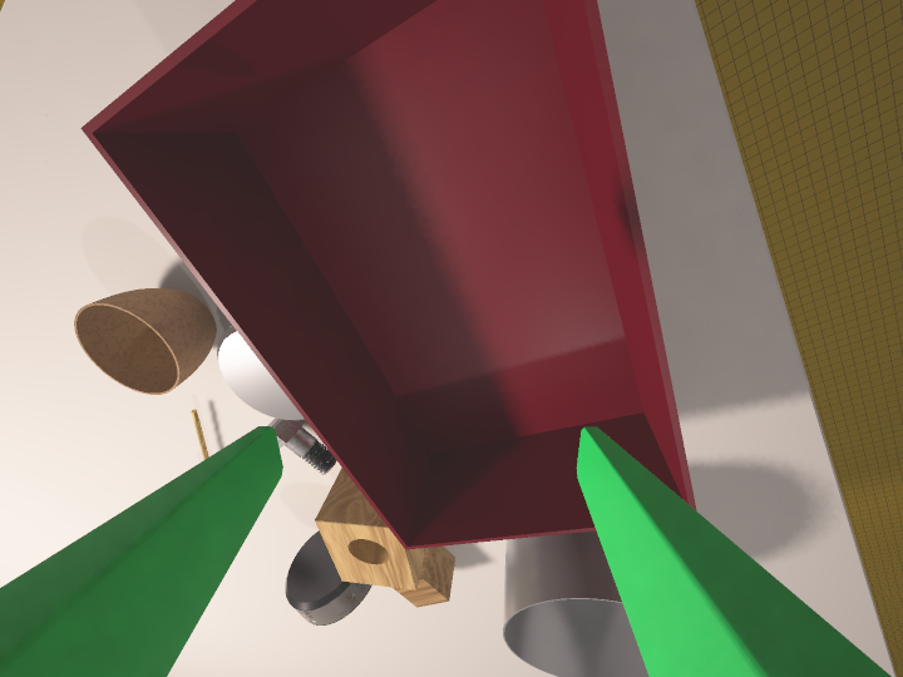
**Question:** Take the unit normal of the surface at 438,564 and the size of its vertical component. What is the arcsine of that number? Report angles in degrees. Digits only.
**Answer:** 0

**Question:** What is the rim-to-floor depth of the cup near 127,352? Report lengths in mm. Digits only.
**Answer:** 48

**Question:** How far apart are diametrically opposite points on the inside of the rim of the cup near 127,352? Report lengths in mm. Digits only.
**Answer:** 68

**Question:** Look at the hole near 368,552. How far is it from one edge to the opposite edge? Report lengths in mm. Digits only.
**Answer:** 34

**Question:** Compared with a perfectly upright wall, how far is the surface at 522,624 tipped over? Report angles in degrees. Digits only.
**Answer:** 0

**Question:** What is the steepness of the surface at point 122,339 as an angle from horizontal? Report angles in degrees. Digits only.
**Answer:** 81

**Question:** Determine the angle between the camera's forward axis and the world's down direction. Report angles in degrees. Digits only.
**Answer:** 31

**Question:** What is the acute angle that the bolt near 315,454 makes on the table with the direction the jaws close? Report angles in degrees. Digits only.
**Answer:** 50

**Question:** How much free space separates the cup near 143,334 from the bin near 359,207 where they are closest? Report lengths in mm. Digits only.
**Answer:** 91

